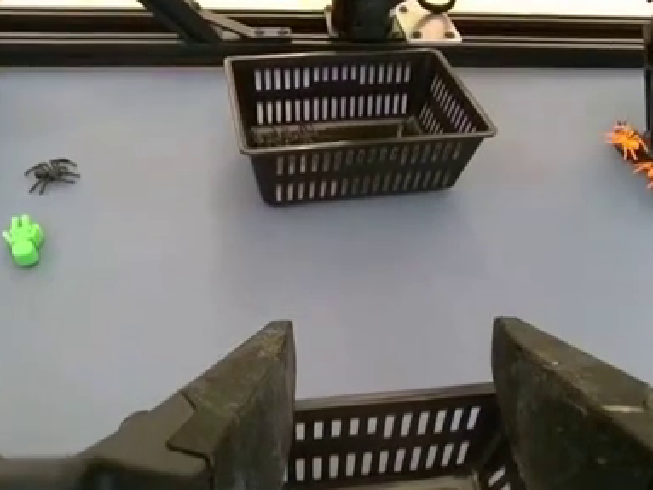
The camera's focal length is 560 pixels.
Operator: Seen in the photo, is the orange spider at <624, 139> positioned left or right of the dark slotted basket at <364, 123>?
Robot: right
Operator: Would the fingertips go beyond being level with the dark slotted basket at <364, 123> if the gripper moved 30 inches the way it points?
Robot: yes
